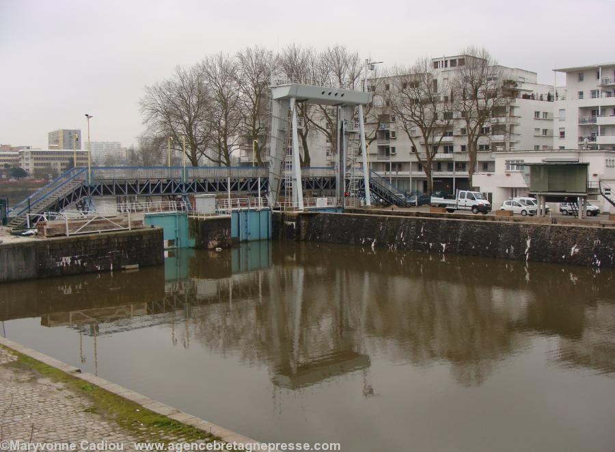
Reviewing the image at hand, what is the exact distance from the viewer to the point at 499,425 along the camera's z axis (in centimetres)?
1234

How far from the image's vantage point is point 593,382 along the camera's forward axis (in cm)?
1466

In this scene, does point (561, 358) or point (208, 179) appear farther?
point (208, 179)

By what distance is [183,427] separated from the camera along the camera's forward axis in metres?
10.5

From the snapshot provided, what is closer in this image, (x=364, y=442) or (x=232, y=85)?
(x=364, y=442)

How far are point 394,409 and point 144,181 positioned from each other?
31353 mm

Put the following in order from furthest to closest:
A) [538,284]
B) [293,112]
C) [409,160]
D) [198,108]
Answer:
[409,160]
[198,108]
[293,112]
[538,284]

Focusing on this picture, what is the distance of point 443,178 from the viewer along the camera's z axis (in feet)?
218

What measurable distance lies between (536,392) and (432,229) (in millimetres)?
21775

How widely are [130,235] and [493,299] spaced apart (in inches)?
661

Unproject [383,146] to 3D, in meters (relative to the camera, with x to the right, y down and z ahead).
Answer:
(8.39, -8.76, 69.31)

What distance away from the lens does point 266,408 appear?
1317cm

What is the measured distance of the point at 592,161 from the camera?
41.6 m

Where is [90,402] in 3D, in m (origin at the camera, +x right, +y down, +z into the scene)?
(-4.00, 3.26, 11.62)

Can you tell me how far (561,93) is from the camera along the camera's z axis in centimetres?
6819

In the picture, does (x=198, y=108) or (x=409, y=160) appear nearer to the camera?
(x=198, y=108)

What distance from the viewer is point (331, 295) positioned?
2466 cm

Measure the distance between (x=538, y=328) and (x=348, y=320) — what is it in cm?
590

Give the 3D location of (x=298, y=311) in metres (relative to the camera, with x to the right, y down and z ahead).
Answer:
(-0.30, 3.00, 22.23)

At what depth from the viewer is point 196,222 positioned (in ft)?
124

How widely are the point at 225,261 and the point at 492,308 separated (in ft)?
53.2

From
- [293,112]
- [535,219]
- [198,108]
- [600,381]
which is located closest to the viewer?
[600,381]

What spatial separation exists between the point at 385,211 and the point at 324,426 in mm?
29476
